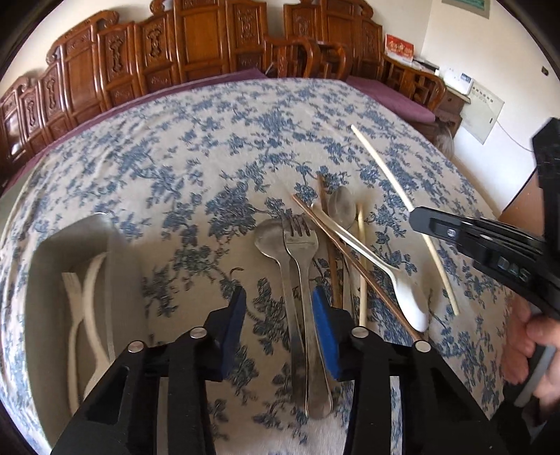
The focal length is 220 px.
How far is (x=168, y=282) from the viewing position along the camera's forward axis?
160 millimetres

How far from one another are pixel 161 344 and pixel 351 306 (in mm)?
152

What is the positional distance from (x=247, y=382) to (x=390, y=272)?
13.6 centimetres

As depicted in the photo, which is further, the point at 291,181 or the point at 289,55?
the point at 289,55

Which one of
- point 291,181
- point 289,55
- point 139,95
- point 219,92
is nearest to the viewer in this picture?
point 291,181

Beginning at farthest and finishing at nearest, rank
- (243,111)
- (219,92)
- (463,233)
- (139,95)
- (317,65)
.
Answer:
(139,95)
(317,65)
(219,92)
(243,111)
(463,233)

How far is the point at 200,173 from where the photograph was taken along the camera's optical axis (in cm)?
23.5

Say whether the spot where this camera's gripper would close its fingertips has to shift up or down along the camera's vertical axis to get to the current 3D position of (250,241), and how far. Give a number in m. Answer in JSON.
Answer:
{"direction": "up", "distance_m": 0.032}

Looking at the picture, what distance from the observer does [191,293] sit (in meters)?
0.16

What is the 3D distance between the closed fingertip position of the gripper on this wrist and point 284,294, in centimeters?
3.3

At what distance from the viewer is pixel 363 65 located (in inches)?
38.60

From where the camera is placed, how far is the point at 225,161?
249mm

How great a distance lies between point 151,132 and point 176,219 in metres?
0.23

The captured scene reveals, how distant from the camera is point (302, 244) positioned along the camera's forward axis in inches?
6.97

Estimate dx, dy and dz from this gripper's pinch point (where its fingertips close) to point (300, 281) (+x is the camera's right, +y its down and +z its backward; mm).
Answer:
(17, 0, -37)

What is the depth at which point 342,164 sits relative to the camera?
0.850ft

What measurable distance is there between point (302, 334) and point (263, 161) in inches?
7.79

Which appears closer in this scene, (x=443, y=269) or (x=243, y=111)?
(x=443, y=269)

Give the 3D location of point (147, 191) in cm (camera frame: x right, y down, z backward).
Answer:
(-15.7, -5.6, -21.7)

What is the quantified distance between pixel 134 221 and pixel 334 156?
10.11 inches

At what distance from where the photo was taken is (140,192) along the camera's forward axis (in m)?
0.21

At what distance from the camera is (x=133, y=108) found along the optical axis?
38.5 centimetres

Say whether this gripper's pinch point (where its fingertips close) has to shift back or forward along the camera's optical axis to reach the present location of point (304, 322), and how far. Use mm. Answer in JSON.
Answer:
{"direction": "forward", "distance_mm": 20}

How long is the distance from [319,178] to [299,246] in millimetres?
97

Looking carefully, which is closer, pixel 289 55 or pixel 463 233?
pixel 463 233

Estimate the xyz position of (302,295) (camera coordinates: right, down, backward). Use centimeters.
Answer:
(1.8, 4.4, -16.2)

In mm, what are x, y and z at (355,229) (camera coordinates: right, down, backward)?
(74, -8, -200)
